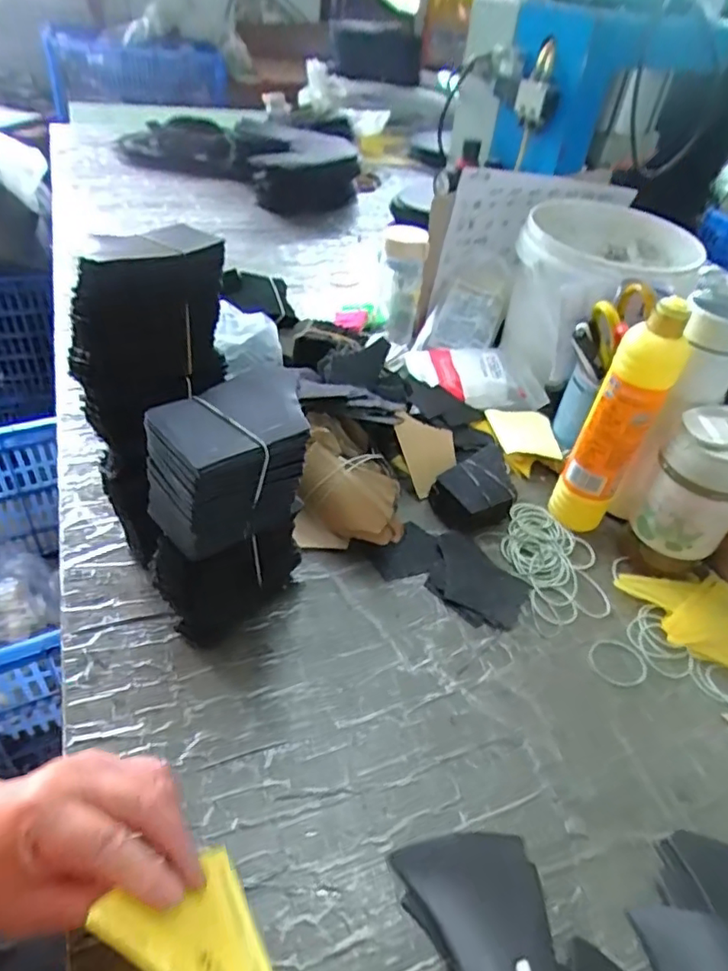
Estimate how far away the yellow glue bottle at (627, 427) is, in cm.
54.3
